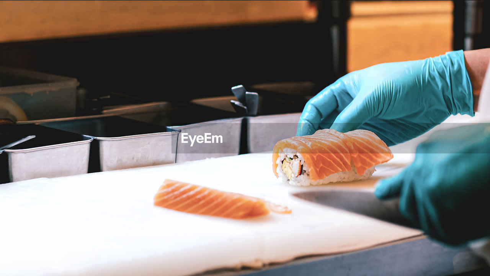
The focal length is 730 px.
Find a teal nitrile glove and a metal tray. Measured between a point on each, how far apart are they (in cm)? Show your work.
Teal nitrile glove: at (393, 99), depth: about 81.5 cm
Metal tray: at (123, 142), depth: about 75.4 cm
Gap across the image: about 29.5 cm
Depth gap = 81.5 - 75.4 = 6.1 cm
Straight-line distance = sqrt(gap across the image^2 + depth gap^2) = sqrt(29.5^2 + 6.1^2) = 30.1 cm
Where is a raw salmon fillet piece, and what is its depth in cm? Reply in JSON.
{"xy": [212, 202], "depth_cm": 65.4}
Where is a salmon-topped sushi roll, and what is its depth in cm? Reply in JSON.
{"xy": [328, 156], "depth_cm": 71.4}
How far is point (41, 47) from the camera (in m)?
0.984
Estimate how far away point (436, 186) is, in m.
0.475
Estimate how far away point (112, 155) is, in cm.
75.8
